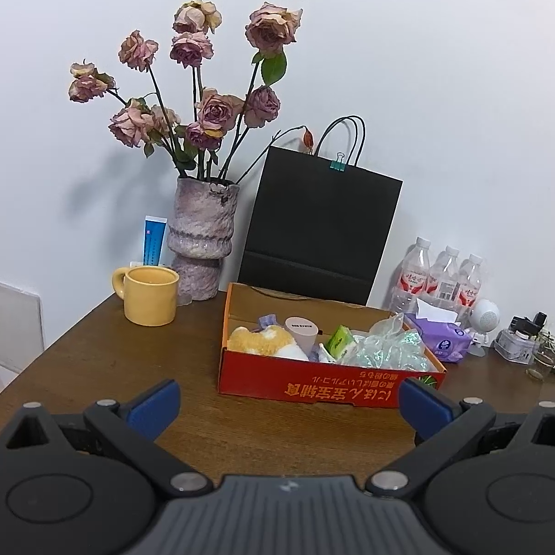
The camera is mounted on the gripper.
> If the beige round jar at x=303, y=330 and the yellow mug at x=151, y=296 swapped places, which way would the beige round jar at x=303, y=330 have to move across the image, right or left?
left
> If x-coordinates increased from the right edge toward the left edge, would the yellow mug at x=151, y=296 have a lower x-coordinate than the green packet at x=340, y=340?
no
